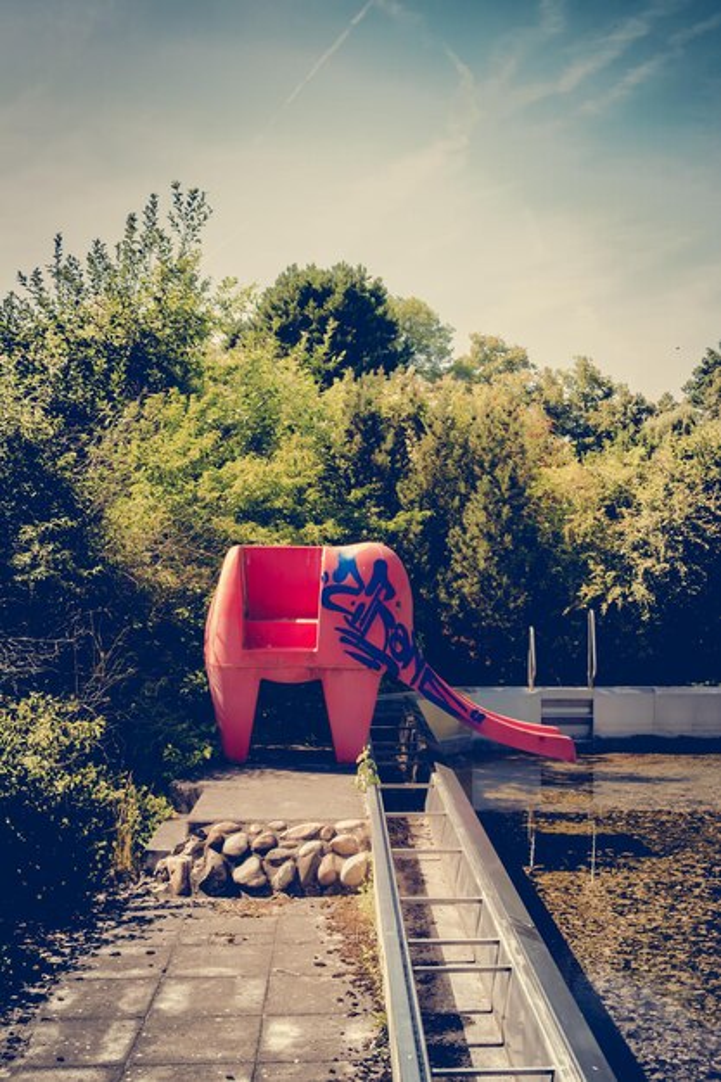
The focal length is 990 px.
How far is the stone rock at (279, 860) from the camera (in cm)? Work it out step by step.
Edges: (265, 870), (293, 848)
Actual size ≈ 36.6 cm
Size in the image = √((293 - 265)² + (870 - 848)²) = 36 px
Distance = focal length × actual size / size in the image = 990 × 36.6 / 36 = 1006.5 cm
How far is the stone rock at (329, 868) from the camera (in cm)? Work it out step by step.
Edges: (333, 853), (325, 888)
Actual size ≈ 36.7 cm
Size in the image = √((333 - 325)² + (888 - 853)²) = 36 px
Distance = focal length × actual size / size in the image = 990 × 36.7 / 36 = 1009.2 cm
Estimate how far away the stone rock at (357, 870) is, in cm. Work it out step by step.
Edges: (355, 854), (355, 890)
Actual size ≈ 35.5 cm
Size in the image = 890 - 854 = 36 px
Distance = focal length × actual size / size in the image = 990 × 35.5 / 36 = 976.2 cm
